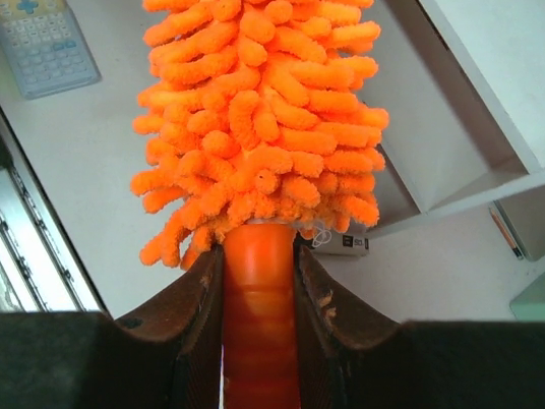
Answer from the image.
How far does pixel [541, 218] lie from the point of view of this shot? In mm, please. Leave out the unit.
607
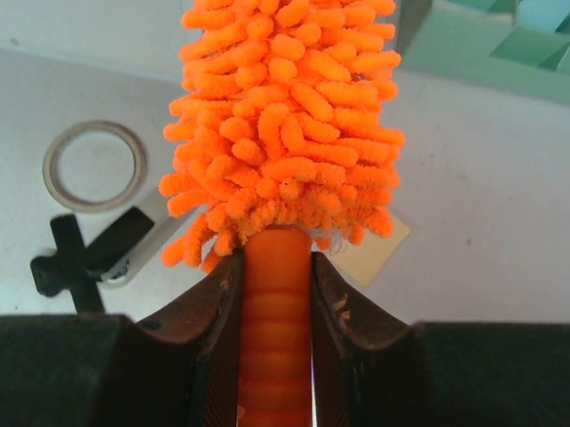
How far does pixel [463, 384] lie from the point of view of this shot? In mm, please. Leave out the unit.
32
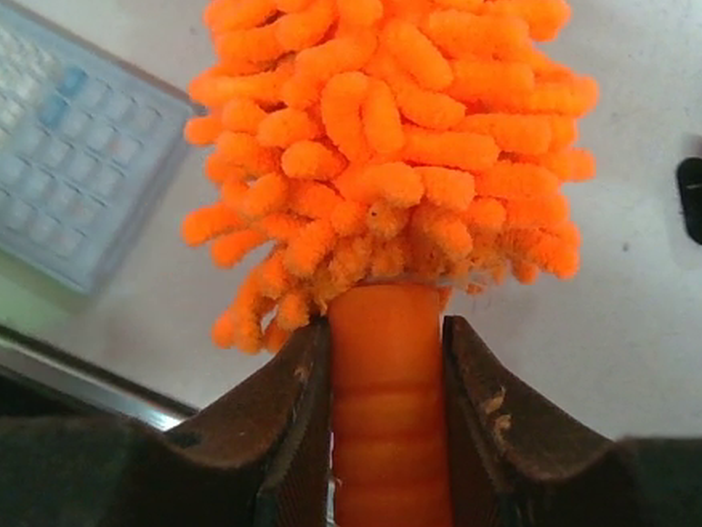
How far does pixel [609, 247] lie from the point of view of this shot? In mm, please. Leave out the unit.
247
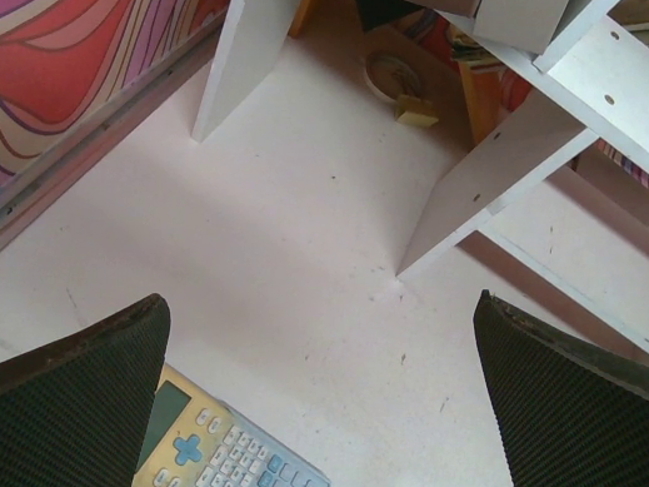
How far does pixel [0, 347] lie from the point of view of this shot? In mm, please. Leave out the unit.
333
